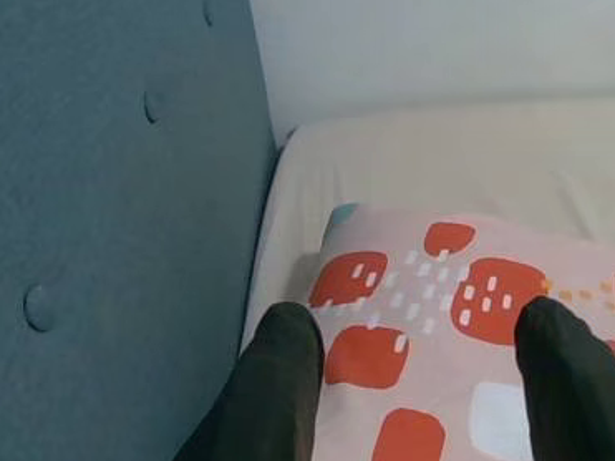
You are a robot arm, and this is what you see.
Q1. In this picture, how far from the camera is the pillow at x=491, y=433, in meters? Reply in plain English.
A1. The pillow at x=491, y=433 sits about 0.37 meters away.

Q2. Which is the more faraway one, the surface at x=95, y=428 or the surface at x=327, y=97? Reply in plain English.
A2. The surface at x=327, y=97 is the more distant one.

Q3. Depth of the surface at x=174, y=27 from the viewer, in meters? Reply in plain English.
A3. 0.55 meters or so.

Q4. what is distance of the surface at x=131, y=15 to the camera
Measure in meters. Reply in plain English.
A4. Maybe 0.46 meters.

